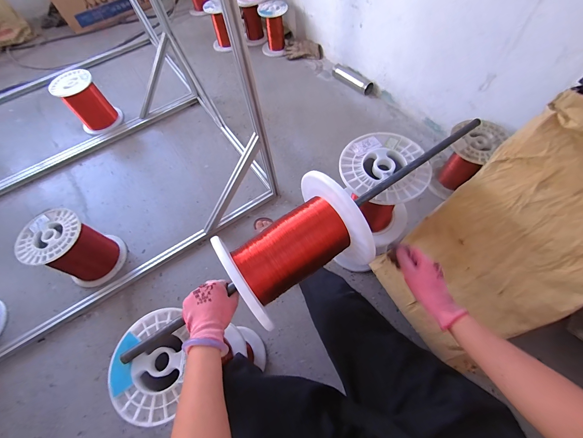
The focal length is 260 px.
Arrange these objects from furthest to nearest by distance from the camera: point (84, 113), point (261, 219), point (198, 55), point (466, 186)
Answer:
point (198, 55) > point (84, 113) > point (261, 219) > point (466, 186)

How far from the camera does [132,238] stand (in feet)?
3.48

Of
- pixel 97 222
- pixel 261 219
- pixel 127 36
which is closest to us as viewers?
pixel 261 219

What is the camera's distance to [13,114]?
59.76 inches

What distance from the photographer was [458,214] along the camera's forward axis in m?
0.60

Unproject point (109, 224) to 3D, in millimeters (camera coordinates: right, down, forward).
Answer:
(-759, 22, 1098)

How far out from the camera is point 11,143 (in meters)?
1.41

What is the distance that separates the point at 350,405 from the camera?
19.42 inches

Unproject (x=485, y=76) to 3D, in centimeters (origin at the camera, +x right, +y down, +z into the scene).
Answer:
(65.4, -48.0, 88.6)

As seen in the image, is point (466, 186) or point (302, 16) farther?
point (302, 16)

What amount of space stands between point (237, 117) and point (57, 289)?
1.05 meters

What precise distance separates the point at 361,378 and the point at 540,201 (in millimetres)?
475

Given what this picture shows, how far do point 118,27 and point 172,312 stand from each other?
8.275ft

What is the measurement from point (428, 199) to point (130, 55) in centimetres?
218.3

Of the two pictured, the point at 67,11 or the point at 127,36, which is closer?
the point at 67,11

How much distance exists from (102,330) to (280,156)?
94.4cm

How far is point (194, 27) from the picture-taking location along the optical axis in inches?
72.64

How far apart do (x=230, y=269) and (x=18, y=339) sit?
103.2cm

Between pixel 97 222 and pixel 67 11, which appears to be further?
pixel 67 11

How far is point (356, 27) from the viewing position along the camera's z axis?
4.011 feet

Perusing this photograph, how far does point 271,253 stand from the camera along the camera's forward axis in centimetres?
45.3

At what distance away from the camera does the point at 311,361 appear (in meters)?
0.81

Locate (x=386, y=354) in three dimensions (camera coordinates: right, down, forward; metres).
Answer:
(0.173, 0.246, 0.478)
